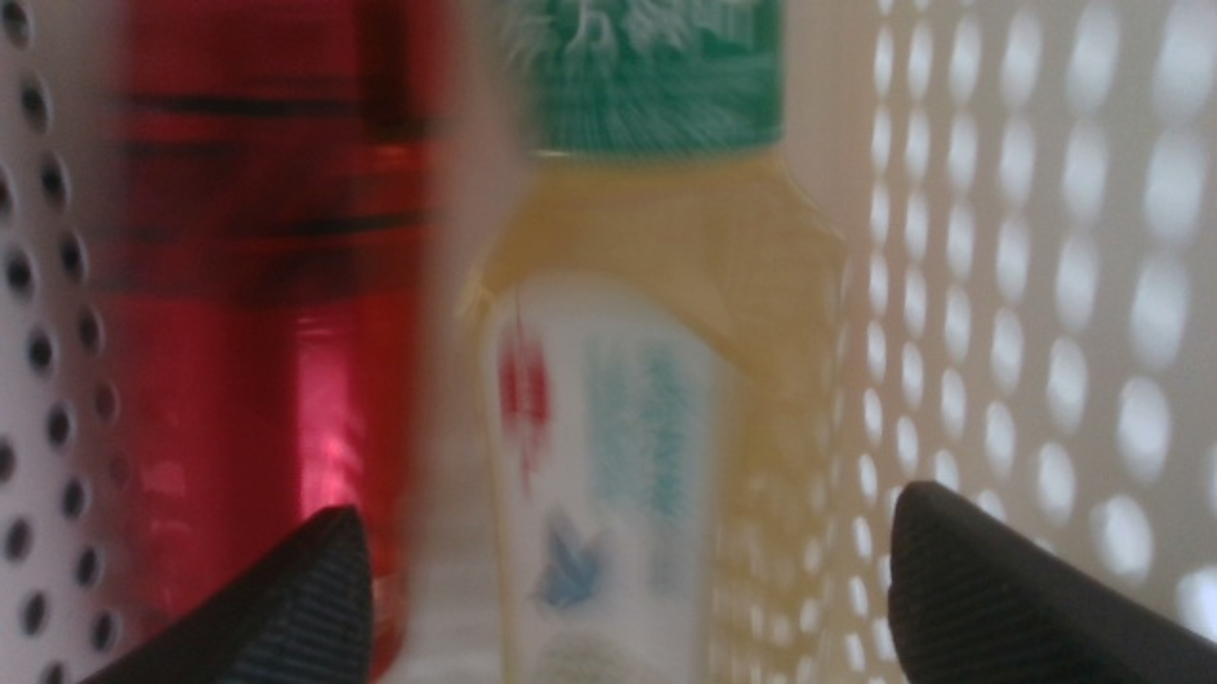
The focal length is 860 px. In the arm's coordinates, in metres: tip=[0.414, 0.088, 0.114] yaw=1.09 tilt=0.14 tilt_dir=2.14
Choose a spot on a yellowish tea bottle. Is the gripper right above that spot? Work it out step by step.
Yellowish tea bottle: pixel (647, 342)
Spot straight below the gripper: (605, 407)
Error right in the image ≈ 0.010 m
Error up in the image ≈ 0.014 m
Image right, in the arm's axes = (cos(yaw), sin(yaw)) = (cos(1.09), sin(1.09)) = (0.462, 0.887)
Image up, in the arm's axes = (-sin(yaw), cos(yaw)) = (-0.887, 0.462)
Move = error right · image right + error up · image up = 0.010 · (0.462, 0.887) + 0.014 · (-0.887, 0.462) = (-0.008, 0.015) m
Goal = tip + move = (0.414, 0.088) + (-0.008, 0.015) = (0.406, 0.103) m
Distance to move = √((-0.008)² + 0.015²) = 0.017 m
Lined up (within 0.02 m)? 0.017 < 0.02, so yes
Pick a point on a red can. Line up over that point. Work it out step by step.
Red can: pixel (267, 285)
Spot straight below the gripper: (605, 407)
Error right in the image ≈ -0.071 m
Error up in the image ≈ 0.028 m
Image right, in the arm's axes = (cos(yaw), sin(yaw)) = (cos(1.09), sin(1.09)) = (0.462, 0.887)
Image up, in the arm's axes = (-sin(yaw), cos(yaw)) = (-0.887, 0.462)
Move = error right · image right + error up · image up = -0.071 · (0.462, 0.887) + 0.028 · (-0.887, 0.462) = (-0.058, -0.050) m
Goal = tip + move = (0.414, 0.088) + (-0.058, -0.050) = (0.356, 0.038) m
Distance to move = √((-0.058)² + (-0.050)²) = 0.077 m
Lined up to begin with (within 0.02 m)? 0.077 ≥ 0.02, so no
